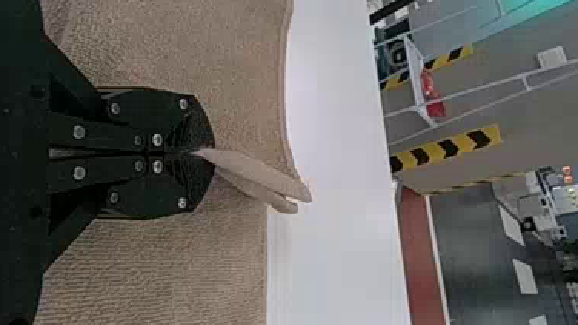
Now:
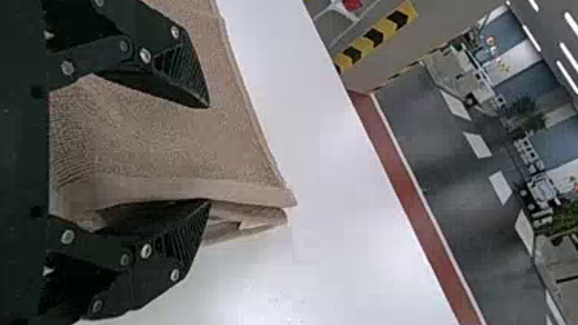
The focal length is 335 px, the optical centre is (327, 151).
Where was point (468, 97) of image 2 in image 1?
[526, 220]
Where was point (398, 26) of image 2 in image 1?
[477, 146]
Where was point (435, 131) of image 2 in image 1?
[482, 250]
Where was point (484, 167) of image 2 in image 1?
[526, 305]
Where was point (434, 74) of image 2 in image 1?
[496, 188]
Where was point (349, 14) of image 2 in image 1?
[429, 119]
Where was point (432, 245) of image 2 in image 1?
out of view
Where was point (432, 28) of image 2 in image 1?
[513, 156]
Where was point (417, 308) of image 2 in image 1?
out of view
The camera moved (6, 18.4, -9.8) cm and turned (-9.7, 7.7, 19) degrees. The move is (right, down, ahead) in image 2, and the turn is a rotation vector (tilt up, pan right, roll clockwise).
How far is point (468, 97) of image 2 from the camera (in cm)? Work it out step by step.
Same point in image 1: (526, 220)
Lens distortion: small
Without the rotation = (526, 220) rotated by (9.7, -7.7, -19) degrees = (471, 104)
Shift in y = 104 - 97 = 7 px, too small to triangulate
Depth by eye ≈ 809.2 cm
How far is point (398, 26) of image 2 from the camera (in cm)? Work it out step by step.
Same point in image 1: (477, 146)
Lens distortion: small
Without the rotation = (477, 146) rotated by (9.7, -7.7, -19) degrees = (411, 50)
Shift in y = 50 - 26 = 24 px
Pixels from centre = 50 - 151 = -101 px
Depth = (focal length · move down - pixels from centre · move ahead) / shift = (335 · 18.4 - (-101) · (-9.8)) / 24 = (6164 - 989.8) / 24 = 5174.2 / 24 = 215.6 cm
